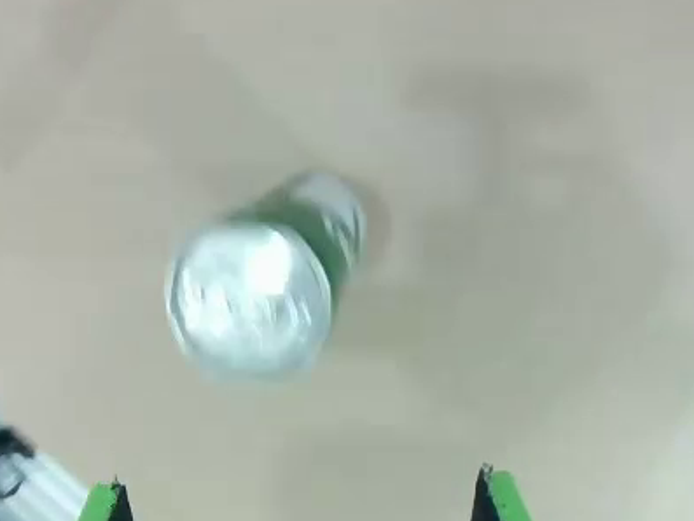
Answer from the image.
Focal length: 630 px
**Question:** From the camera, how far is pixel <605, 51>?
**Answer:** 0.286 metres

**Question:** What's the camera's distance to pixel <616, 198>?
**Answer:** 0.304 metres

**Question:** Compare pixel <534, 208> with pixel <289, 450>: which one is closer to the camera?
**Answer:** pixel <534, 208>

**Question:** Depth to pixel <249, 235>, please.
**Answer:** 0.195 metres

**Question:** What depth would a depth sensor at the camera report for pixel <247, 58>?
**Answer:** 0.306 metres

